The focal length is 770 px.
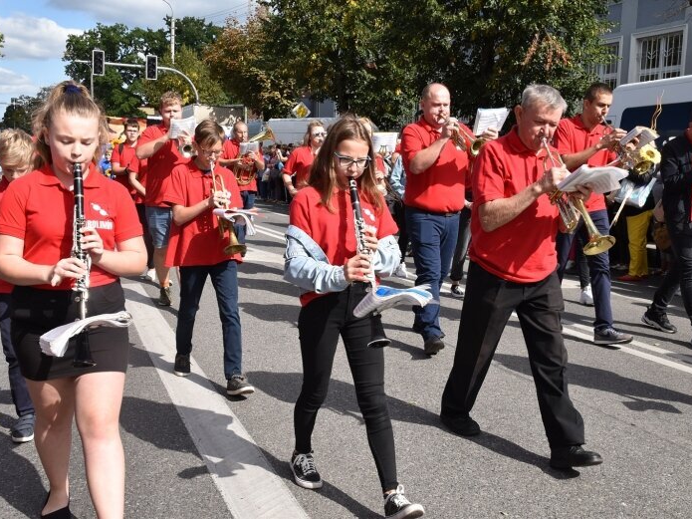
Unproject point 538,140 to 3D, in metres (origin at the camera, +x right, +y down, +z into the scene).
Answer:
(0.96, -0.59, 3.86)

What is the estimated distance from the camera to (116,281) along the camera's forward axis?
119 inches

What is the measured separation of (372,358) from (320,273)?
1.59 feet

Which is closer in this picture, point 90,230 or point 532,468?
point 90,230

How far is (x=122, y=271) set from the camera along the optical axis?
2.91 metres

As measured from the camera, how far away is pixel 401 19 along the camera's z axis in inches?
733

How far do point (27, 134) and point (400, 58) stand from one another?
17008mm

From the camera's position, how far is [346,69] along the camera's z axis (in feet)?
80.1

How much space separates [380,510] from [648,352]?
3.86 metres

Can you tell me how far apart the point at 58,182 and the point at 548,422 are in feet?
8.50

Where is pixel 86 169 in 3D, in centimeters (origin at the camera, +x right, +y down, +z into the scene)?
(-99, -34, 290)

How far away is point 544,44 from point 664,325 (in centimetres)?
1098

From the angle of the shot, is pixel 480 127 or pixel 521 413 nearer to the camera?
pixel 521 413

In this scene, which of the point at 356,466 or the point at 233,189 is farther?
the point at 233,189

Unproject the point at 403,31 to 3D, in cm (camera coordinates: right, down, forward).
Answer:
(139, -549, 1849)

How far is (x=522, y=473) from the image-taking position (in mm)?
3808

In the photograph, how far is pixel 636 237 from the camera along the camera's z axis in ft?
34.7

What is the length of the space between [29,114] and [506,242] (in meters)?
2.34

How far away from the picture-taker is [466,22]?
56.2ft

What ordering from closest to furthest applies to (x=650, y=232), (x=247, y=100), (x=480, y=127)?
(x=480, y=127), (x=650, y=232), (x=247, y=100)

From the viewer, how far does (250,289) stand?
8852 millimetres

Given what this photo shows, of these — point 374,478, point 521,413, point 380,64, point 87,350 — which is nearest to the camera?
point 87,350

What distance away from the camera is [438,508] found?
342 centimetres
